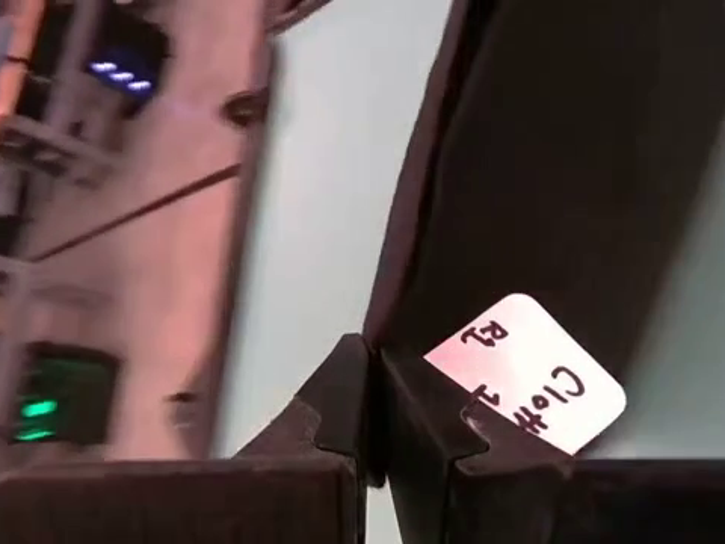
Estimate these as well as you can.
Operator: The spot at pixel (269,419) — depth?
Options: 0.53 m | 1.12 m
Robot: 0.53 m
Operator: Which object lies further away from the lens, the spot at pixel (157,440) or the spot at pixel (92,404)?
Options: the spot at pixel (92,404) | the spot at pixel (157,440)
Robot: the spot at pixel (92,404)
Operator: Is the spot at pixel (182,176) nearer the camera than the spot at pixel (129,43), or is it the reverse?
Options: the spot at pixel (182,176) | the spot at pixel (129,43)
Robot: the spot at pixel (182,176)
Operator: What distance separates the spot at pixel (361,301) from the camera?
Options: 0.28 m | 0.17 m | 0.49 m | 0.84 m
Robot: 0.49 m
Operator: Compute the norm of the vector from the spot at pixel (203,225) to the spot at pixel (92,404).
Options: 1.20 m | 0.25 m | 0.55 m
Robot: 1.20 m
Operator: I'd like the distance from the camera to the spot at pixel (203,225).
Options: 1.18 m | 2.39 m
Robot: 2.39 m
